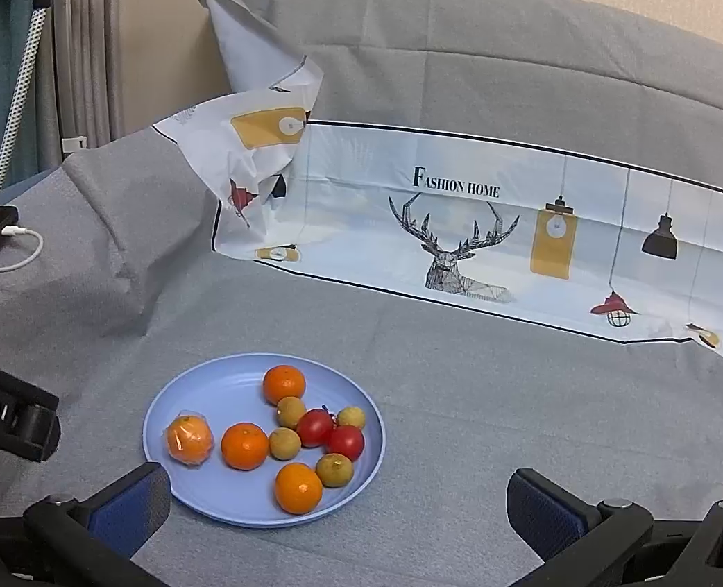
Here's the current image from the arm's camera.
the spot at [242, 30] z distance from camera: 72.9 centimeters
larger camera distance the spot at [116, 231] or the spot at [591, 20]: the spot at [591, 20]
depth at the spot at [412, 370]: 52.4 centimeters
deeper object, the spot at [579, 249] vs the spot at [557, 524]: the spot at [579, 249]
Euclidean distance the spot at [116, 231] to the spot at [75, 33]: 60.8 centimeters
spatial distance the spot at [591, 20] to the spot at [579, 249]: 34.2 centimeters
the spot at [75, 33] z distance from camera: 77.7 centimeters
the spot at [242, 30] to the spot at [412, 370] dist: 58.5 centimeters
